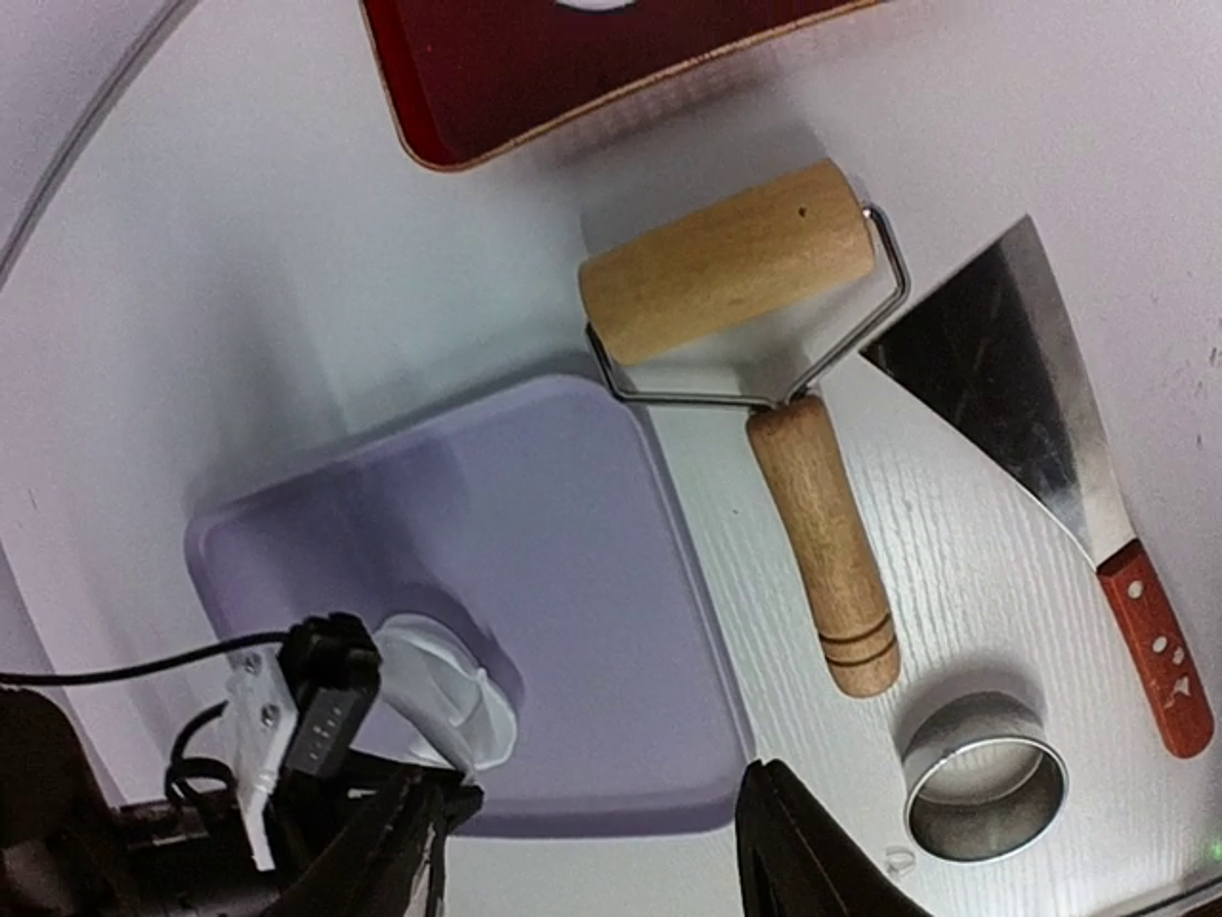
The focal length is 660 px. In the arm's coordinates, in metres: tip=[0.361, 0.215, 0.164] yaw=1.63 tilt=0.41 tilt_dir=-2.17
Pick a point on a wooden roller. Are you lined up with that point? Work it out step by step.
Wooden roller: pixel (787, 239)
Where the gripper would land: (744, 504)
Error right in the picture ≈ 0.016 m
Error up in the picture ≈ 0.094 m
Picture right, in the arm's axes = (cos(yaw), sin(yaw)) = (cos(1.63), sin(1.63)) = (-0.059, 0.998)
Picture up, in the arm's axes = (-sin(yaw), cos(yaw)) = (-0.998, -0.059)
Move = error right · picture right + error up · picture up = 0.016 · (-0.059, 0.998) + 0.094 · (-0.998, -0.059) = (-0.095, 0.010) m
Target = tip + move = (0.361, 0.215) + (-0.095, 0.010) = (0.266, 0.225) m
Length of the move = √((-0.095)² + 0.010²) = 0.096 m
Lined up (within 0.02 m)? 0.096 ≥ 0.02, so no
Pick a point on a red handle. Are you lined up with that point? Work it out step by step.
Red handle: pixel (1131, 583)
Where the gripper would land: (744, 504)
Error right in the picture ≈ 0.159 m
Error up in the picture ≈ -0.018 m
Picture right, in the arm's axes = (cos(yaw), sin(yaw)) = (cos(1.63), sin(1.63)) = (-0.059, 0.998)
Picture up, in the arm's axes = (-sin(yaw), cos(yaw)) = (-0.998, -0.059)
Move = error right · picture right + error up · picture up = 0.159 · (-0.059, 0.998) + (-0.018) · (-0.998, -0.059) = (0.009, 0.160) m
Target = tip + move = (0.361, 0.215) + (0.009, 0.160) = (0.370, 0.375) m
Length of the move = √(0.009² + 0.160²) = 0.160 m
Lined up (within 0.02 m)? 0.160 ≥ 0.02, so no
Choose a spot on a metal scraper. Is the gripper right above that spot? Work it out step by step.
Metal scraper: pixel (986, 352)
Where the gripper would land: (744, 504)
Error right in the picture ≈ 0.088 m
Error up in the picture ≈ 0.063 m
Picture right, in the arm's axes = (cos(yaw), sin(yaw)) = (cos(1.63), sin(1.63)) = (-0.059, 0.998)
Picture up, in the arm's axes = (-sin(yaw), cos(yaw)) = (-0.998, -0.059)
Move = error right · picture right + error up · picture up = 0.088 · (-0.059, 0.998) + 0.063 · (-0.998, -0.059) = (-0.068, 0.084) m
Target = tip + move = (0.361, 0.215) + (-0.068, 0.084) = (0.293, 0.299) m
Length of the move = √((-0.068)² + 0.084²) = 0.108 m
Lined up (within 0.02 m)? 0.108 ≥ 0.02, so no
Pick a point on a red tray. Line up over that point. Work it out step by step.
Red tray: pixel (485, 75)
Where the gripper would land: (744, 504)
Error right in the picture ≈ -0.105 m
Error up in the picture ≈ 0.176 m
Picture right, in the arm's axes = (cos(yaw), sin(yaw)) = (cos(1.63), sin(1.63)) = (-0.059, 0.998)
Picture up, in the arm's axes = (-sin(yaw), cos(yaw)) = (-0.998, -0.059)
Move = error right · picture right + error up · picture up = -0.105 · (-0.059, 0.998) + 0.176 · (-0.998, -0.059) = (-0.169, -0.115) m
Target = tip + move = (0.361, 0.215) + (-0.169, -0.115) = (0.192, 0.100) m
Length of the move = √((-0.169)² + (-0.115)²) = 0.204 m
Lined up before moving (within 0.02 m)? 0.204 ≥ 0.02, so no
